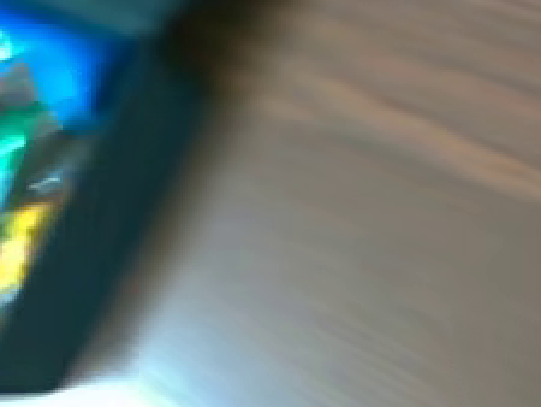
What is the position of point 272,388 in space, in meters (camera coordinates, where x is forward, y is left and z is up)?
(0.374, 0.000, -0.089)

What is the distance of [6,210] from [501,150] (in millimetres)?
225

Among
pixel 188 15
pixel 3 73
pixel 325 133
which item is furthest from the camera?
pixel 188 15

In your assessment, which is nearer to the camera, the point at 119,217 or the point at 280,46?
the point at 119,217

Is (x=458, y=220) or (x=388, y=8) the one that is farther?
(x=388, y=8)

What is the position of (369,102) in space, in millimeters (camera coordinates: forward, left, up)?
(391, -45, 47)

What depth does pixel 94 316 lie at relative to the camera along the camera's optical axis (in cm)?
39.9

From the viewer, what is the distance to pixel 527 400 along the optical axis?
0.348m

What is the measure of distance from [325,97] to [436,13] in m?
0.062

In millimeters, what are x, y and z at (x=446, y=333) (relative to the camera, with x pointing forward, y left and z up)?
(361, -76, -58)

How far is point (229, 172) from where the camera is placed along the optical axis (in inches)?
15.79

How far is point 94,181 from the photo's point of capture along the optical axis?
347 mm

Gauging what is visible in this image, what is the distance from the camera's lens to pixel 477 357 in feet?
1.168

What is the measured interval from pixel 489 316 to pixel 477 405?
3.9 centimetres

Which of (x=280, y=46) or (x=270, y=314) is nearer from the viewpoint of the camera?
(x=270, y=314)

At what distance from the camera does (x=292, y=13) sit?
409 millimetres

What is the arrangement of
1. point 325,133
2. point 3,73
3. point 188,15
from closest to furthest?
point 3,73, point 325,133, point 188,15

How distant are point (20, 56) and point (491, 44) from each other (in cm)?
21.6

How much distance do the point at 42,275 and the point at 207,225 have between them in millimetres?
94

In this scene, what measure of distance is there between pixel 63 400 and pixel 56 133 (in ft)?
0.474

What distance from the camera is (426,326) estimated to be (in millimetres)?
363

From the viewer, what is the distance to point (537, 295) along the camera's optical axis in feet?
1.166

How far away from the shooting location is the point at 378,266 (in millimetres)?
374
